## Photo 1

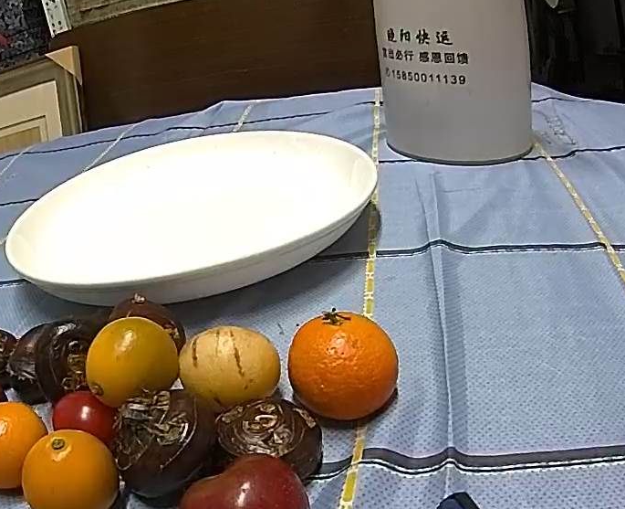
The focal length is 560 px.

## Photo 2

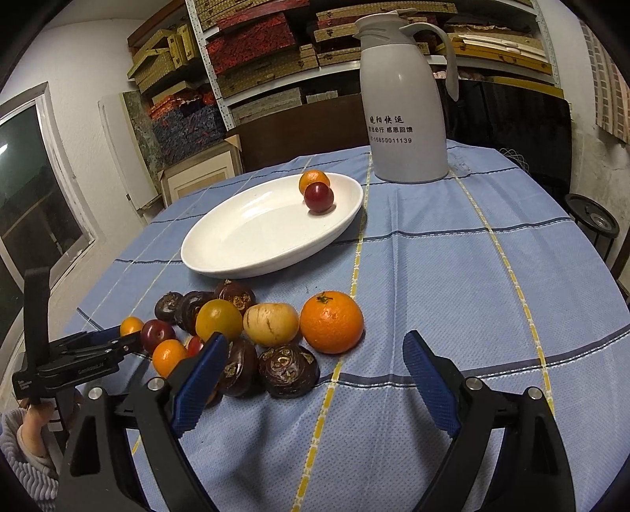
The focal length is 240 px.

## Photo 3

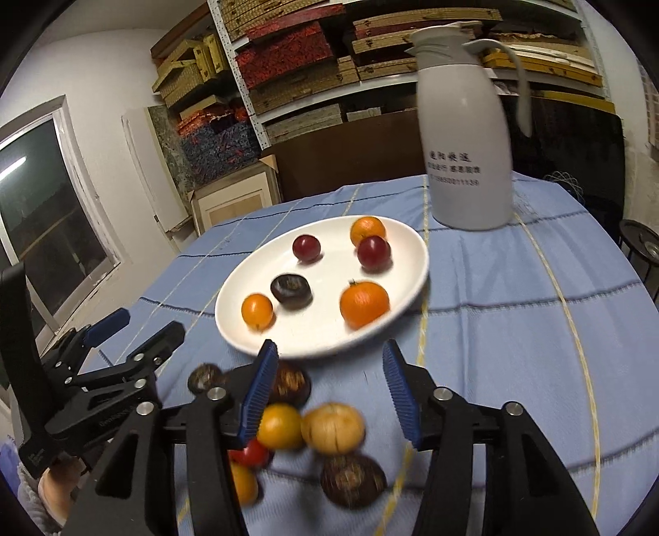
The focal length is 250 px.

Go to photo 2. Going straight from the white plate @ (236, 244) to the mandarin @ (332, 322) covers 0.219 m.
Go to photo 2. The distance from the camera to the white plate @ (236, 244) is 0.323 m.
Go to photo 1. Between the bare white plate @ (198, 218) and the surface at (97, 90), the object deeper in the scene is the surface at (97, 90).
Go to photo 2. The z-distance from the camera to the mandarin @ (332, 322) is 0.153 m.
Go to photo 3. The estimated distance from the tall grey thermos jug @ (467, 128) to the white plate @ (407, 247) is 0.175 m.
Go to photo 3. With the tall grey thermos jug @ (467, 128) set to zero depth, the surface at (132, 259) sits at 0.841 m.
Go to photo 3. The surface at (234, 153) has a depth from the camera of 1.256 m.
